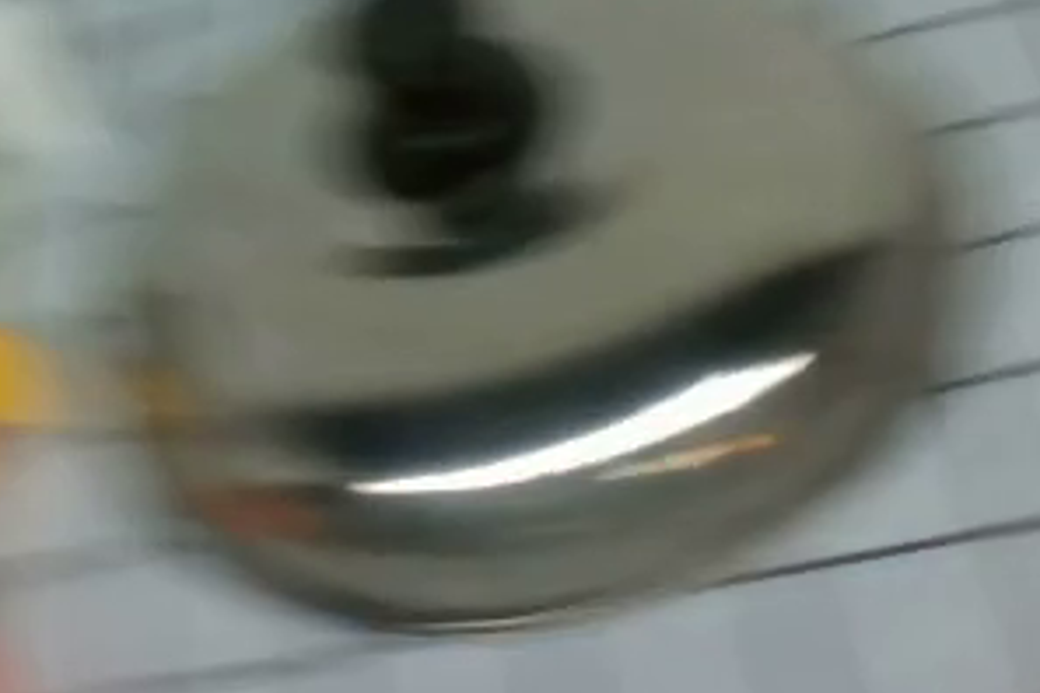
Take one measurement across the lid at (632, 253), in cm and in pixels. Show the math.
Physical size ~ 18.1 cm
Opposite edges: (152, 370), (928, 182)
Size in the image = sqrt((928 - 152)**2 + (370 - 182)**2) = 798 px
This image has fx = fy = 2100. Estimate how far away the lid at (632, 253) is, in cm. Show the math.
Distance = focal length * physical size / size in the image = 2100 * 18.1 / 798 = 47.6 cm
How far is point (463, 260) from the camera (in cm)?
46.1
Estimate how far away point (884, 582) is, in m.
0.40
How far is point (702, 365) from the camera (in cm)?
42.4
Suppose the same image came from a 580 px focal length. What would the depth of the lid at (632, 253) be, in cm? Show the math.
Distance = focal length * physical size / size in the image = 580 * 18.1 / 798 = 13.2 cm
